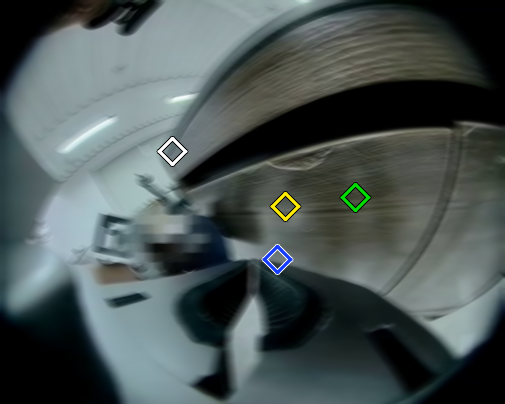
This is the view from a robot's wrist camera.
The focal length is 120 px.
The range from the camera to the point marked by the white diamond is 17.6 centimetres.
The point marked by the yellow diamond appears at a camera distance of 12.2 centimetres.
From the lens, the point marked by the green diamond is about 7.8 centimetres away.
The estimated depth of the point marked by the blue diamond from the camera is 20.7 centimetres.
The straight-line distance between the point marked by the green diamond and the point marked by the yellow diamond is 6.5 centimetres.
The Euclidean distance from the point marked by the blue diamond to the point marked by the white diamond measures 26.9 centimetres.
